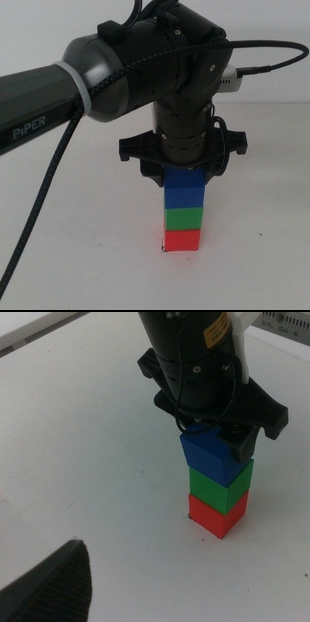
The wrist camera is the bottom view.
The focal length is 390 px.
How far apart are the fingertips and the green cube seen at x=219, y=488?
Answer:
About 10.9 inches.
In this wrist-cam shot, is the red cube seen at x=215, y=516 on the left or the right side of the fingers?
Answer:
Right.
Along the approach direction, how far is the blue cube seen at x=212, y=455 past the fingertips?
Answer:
About 9.2 inches.
